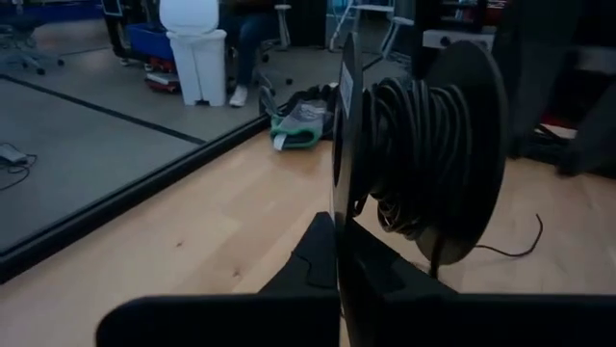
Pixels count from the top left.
Tell me the distance from the viewpoint to the round black two-disc spool @ (423, 145). Report lengths in millimeters.
94

Tell me the distance from the viewpoint to the spot at (192, 63). Report lengths in millimeters.
2585

Tell me the distance from the viewpoint to the spot at (491, 253). Report lengths in millimeters.
313

Tell me the distance from the viewpoint to the spot at (34, 189). Report lengths in millimeters.
1665

Tell me the distance from the viewpoint to the spot at (116, 48). Report lengths in millimeters.
3506

Tell me the distance from the viewpoint to the spot at (397, 23). Report lengths in millimeters.
2737

what's the real distance the spot at (116, 48) to the round black two-disc spool @ (423, 145)
Report lengths in millimeters.
4320

Looking at this photo, what's the depth of the spot at (303, 104), in millimeters?
560

